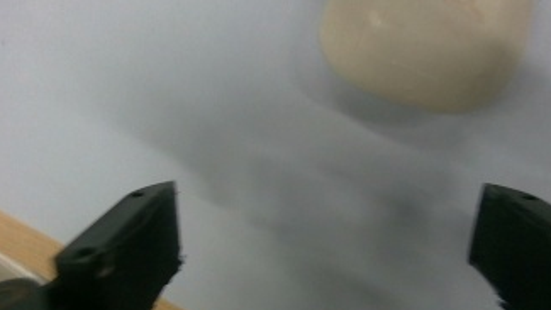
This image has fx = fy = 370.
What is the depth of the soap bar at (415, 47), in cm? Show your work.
Real size ≈ 5.0 cm
Opposite edges: (321, 47), (523, 47)
Size in pixels = 523 - 321 = 202 px
Depth = focal length * real size / size in pixels = 370 * 5.0 / 202 = 9.2 cm
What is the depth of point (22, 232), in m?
0.141
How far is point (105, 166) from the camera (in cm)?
13.3
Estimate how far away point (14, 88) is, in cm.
13.1
